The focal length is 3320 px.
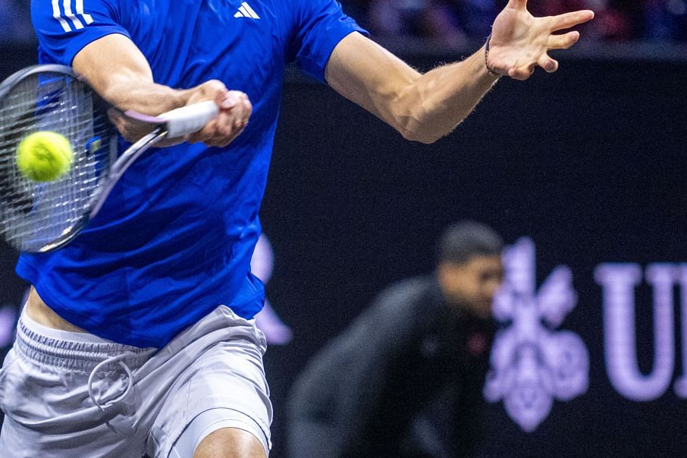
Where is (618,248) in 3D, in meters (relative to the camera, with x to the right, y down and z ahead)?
(0.96, 0.07, 11.64)

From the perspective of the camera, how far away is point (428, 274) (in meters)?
11.4

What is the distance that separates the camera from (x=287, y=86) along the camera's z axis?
11203 mm

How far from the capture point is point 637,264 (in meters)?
11.7

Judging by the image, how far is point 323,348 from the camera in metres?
11.2

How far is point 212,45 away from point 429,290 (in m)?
4.14

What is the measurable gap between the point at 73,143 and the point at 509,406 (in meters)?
4.89

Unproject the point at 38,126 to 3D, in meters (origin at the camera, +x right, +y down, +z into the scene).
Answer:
(-0.61, -0.21, 6.62)

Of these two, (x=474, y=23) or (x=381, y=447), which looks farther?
(x=474, y=23)

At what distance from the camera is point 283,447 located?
1121cm

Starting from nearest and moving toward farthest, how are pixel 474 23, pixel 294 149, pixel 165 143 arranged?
1. pixel 165 143
2. pixel 294 149
3. pixel 474 23

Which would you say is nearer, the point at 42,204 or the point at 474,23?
the point at 42,204

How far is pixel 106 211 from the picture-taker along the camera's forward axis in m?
7.19

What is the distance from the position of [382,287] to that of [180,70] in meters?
4.26

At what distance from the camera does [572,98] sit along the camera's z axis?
11.6m

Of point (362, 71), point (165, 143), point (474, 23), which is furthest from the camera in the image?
point (474, 23)

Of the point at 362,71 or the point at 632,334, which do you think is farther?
the point at 632,334

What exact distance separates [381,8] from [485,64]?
26.7 ft

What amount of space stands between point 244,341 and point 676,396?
4646 millimetres

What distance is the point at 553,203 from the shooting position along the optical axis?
454 inches

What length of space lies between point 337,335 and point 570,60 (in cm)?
125

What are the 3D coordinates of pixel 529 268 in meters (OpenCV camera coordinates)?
(0.64, 0.13, 11.51)

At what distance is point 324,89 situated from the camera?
11.3 m
